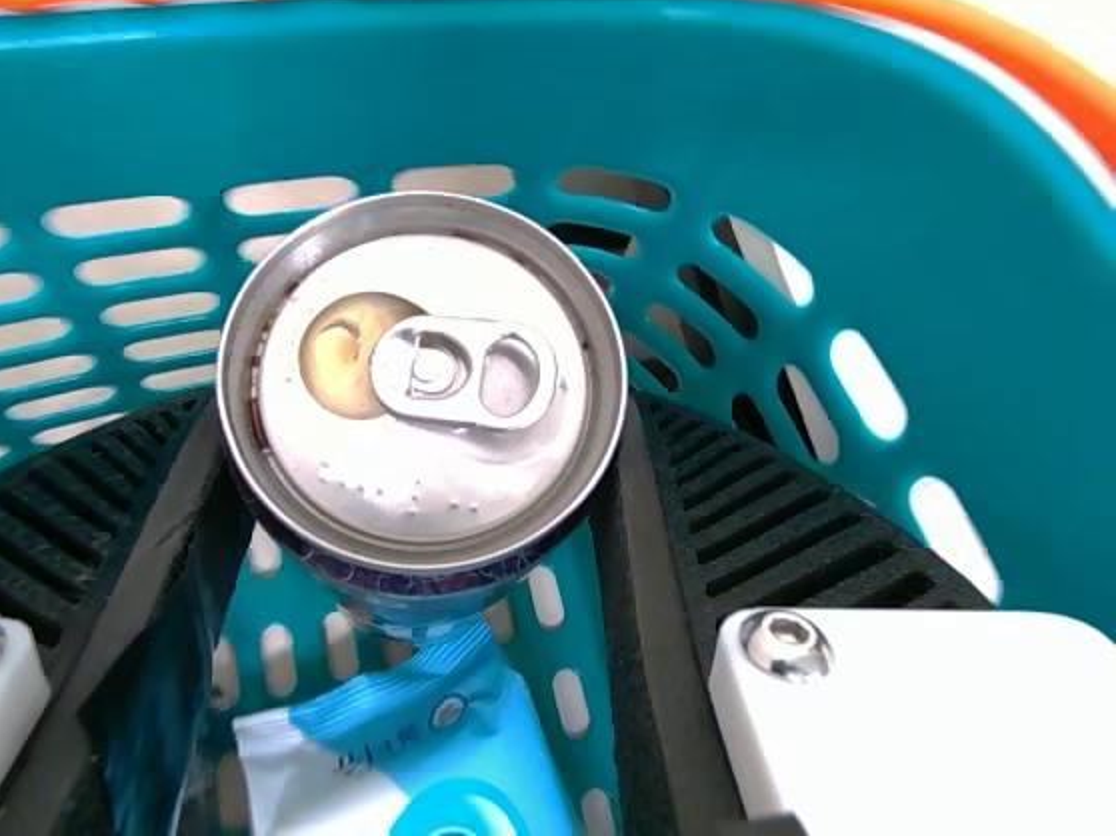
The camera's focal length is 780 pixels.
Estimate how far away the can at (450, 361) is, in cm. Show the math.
True span ≈ 5.8 cm
Edge pixels: (274, 535), (567, 248)
Apparent span = √((567 - 274)² + (535 - 248)²) = 410 px
Depth = focal length · true span / apparent span = 780 · 5.8 / 410 = 11.0 cm
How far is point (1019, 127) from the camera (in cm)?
11.4
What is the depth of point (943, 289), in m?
0.126
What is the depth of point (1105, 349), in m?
0.105
